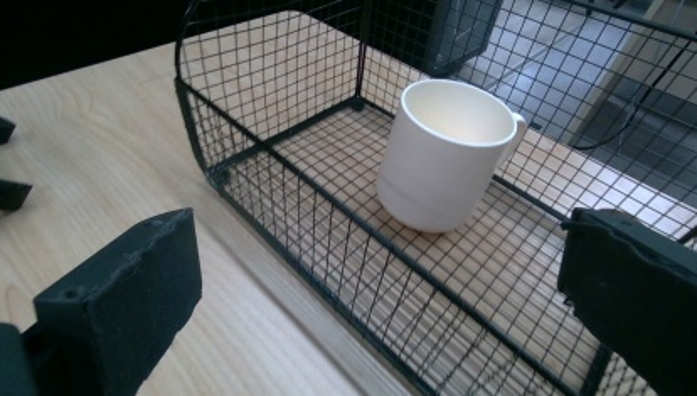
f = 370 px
camera distance: the spot at pixel (255, 198) less than the mug at pixel (441, 154)? Write 1 for yes and 0 for no.
0
Which object, the spot at pixel (396, 283) or the spot at pixel (544, 34), has more distance to the camera?
The spot at pixel (544, 34) is deeper.
Can you tell how far the spot at pixel (258, 290) is from the camera?
I'd estimate 26 cm.
whats closer to the camera the spot at pixel (12, 174) or the spot at pixel (388, 336)
The spot at pixel (388, 336) is the nearer one.
How far is the spot at pixel (544, 34) from the mug at pixel (441, 154)?
I'd say 244 cm.
Camera-to-spot at pixel (228, 347) range?
I'd say 23 cm.
